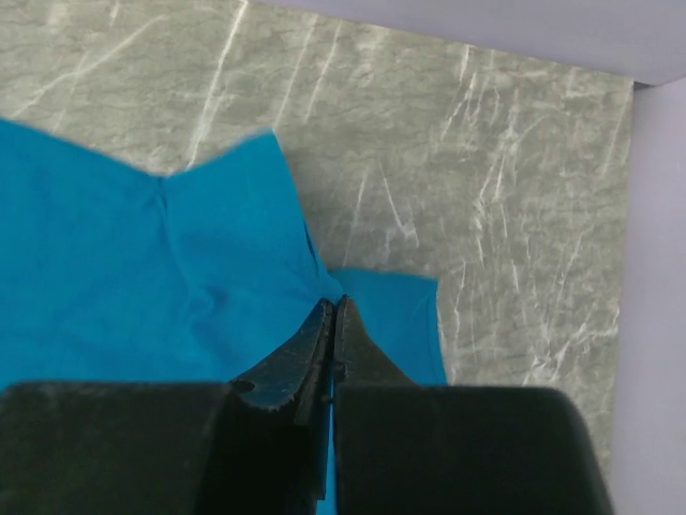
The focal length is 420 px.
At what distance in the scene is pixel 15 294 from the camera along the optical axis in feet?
0.758

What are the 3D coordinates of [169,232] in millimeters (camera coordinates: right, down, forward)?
(-108, -14, 250)

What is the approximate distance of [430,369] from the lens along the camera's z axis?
1.006 feet

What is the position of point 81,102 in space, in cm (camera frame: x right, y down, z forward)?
(-15.6, -8.9, 24.1)

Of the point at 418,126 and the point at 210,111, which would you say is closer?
the point at 210,111

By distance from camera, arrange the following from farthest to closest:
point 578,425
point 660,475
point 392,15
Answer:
point 660,475 → point 392,15 → point 578,425

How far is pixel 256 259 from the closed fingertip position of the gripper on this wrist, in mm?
115

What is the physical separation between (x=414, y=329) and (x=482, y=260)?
0.256 feet

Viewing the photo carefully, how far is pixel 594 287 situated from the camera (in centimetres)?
35.6

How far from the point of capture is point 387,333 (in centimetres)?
29.2

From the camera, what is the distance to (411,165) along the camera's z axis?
0.990ft

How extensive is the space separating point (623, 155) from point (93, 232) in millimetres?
406

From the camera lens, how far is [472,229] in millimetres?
319

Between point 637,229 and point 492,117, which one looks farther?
point 637,229

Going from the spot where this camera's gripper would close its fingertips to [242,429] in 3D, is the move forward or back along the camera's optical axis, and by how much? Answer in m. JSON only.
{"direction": "back", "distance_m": 0.110}

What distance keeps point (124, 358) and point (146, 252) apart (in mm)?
65

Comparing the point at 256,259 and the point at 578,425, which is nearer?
the point at 578,425

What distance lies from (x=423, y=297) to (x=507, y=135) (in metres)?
0.142

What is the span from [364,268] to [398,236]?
0.110 feet

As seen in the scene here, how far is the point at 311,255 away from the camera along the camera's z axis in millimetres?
252

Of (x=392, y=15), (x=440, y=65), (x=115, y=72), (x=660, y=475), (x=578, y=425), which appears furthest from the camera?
(x=660, y=475)

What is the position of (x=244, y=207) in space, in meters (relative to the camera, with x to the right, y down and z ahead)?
(-0.063, -0.028, 0.246)

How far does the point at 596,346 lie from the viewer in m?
0.359

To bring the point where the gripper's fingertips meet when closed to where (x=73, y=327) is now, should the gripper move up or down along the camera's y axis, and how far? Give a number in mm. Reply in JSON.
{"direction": "down", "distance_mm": 23}

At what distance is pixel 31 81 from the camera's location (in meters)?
0.234

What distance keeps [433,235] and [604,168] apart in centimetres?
17.0

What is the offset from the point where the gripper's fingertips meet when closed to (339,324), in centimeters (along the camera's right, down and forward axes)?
(0.2, 0.0, -3.6)
